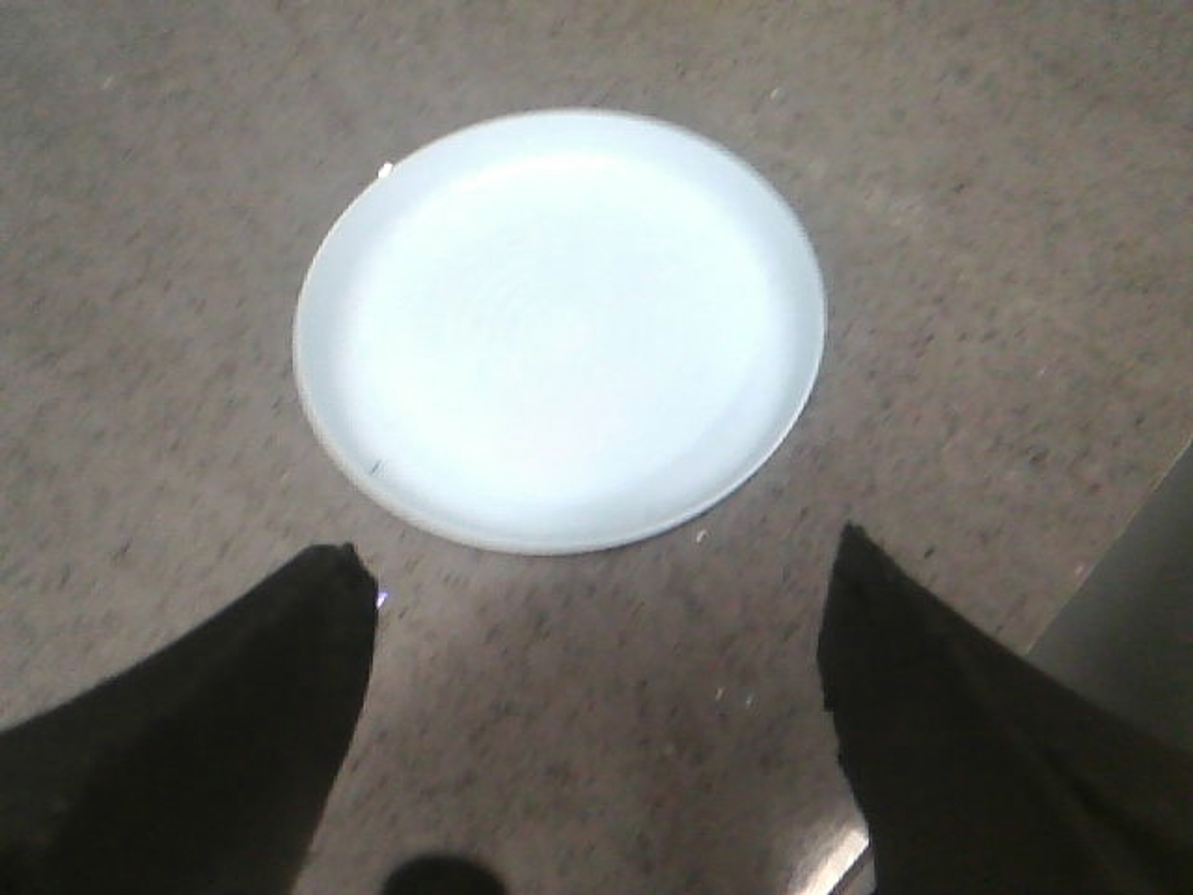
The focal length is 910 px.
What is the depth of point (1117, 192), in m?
0.346
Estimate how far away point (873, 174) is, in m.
0.359
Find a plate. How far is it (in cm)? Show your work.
Position in the image: (562, 317)
Edges: (295, 331), (822, 331)
Span in the image = 822 − 295 = 527 px
Actual span ≈ 18.3 cm
Distance from the camera = focal length × actual span / span in the image = 910 × 18.3 / 527 = 31.6 cm
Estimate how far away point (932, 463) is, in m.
0.303
